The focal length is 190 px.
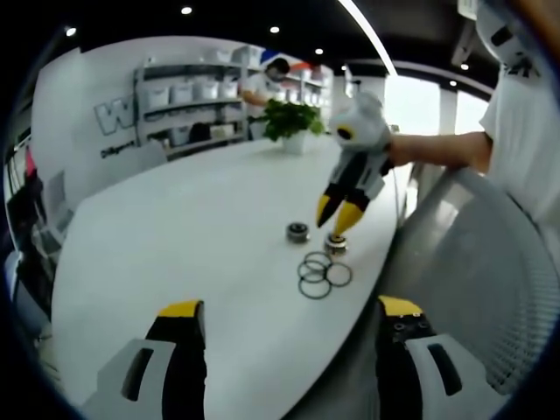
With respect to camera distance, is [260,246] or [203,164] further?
[203,164]

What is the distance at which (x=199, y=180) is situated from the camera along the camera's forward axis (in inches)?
24.20

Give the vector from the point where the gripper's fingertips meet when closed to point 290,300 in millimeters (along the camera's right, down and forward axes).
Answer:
(3, 48, 102)

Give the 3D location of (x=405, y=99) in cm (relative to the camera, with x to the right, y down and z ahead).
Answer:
(310.4, -301.6, 338.7)

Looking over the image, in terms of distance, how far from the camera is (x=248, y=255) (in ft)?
0.948

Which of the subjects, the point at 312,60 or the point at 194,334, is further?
the point at 312,60

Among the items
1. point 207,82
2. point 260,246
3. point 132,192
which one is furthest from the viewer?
point 207,82

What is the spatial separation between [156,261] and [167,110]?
237.0 cm

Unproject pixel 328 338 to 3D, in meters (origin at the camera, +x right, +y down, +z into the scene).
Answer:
(0.047, 0.135, 0.170)

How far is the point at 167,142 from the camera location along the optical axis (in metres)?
1.731

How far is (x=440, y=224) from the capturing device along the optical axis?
22.2 cm

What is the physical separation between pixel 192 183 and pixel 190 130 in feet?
6.230

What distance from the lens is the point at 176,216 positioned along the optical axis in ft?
1.296

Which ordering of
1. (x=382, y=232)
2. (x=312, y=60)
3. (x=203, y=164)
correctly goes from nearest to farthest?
1. (x=382, y=232)
2. (x=203, y=164)
3. (x=312, y=60)

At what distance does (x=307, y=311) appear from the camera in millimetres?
202

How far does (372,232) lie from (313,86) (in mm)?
4323

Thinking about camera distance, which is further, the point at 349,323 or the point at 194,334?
the point at 349,323

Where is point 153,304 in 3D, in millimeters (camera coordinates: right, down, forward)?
(-185, 124, 190)

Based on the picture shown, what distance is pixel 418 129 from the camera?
349.6 centimetres

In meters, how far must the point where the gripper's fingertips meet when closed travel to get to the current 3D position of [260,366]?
0.102

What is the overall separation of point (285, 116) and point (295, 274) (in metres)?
0.805

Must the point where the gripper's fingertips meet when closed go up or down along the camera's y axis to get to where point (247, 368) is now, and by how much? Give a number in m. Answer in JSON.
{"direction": "down", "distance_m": 0.096}

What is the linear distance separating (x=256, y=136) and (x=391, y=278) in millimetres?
1489

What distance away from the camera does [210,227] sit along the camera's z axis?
359 millimetres

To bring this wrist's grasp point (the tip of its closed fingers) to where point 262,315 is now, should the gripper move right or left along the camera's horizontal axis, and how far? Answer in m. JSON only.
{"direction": "left", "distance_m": 0.032}

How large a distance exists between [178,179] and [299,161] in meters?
0.525

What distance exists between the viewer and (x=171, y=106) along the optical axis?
1.505 m
